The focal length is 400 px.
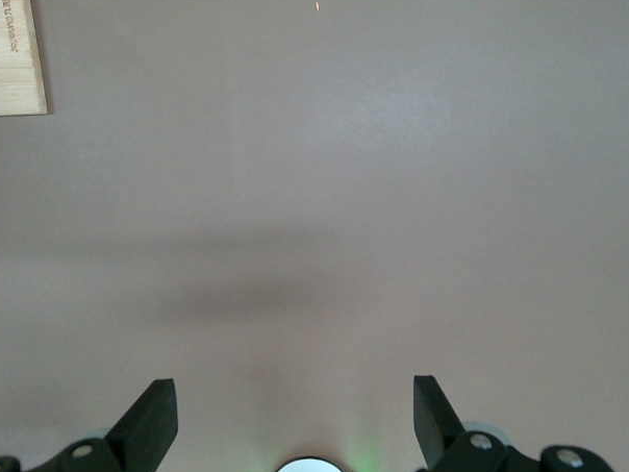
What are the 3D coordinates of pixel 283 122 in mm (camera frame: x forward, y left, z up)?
(604, 46, 170)

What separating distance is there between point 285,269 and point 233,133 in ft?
0.734

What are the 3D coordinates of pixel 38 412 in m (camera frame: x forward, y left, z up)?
(0.711, 0.486, -0.310)

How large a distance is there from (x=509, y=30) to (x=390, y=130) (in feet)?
0.718

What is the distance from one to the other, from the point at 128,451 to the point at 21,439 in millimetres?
823

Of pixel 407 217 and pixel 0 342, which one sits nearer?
pixel 407 217

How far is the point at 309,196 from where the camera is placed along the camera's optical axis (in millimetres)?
624

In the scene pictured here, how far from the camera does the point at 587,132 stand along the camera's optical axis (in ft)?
1.944

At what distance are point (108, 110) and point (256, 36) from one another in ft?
0.814

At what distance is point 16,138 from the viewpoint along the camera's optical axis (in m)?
0.620

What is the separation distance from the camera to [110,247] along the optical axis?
649 millimetres

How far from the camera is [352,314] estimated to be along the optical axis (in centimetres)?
65.9

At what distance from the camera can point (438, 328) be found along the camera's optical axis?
660mm

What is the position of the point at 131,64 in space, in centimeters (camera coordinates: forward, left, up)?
(59.4, 26.8, 25.3)

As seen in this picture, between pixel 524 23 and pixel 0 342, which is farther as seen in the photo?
pixel 0 342

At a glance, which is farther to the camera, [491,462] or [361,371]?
[361,371]

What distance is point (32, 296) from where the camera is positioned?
67.0cm

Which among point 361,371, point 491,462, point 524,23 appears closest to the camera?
point 491,462

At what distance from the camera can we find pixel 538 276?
638 mm

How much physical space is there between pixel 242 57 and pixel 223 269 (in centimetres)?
32.2

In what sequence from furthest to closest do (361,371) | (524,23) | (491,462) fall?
(361,371) → (524,23) → (491,462)

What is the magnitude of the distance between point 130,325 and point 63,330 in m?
0.117

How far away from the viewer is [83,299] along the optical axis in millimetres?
668
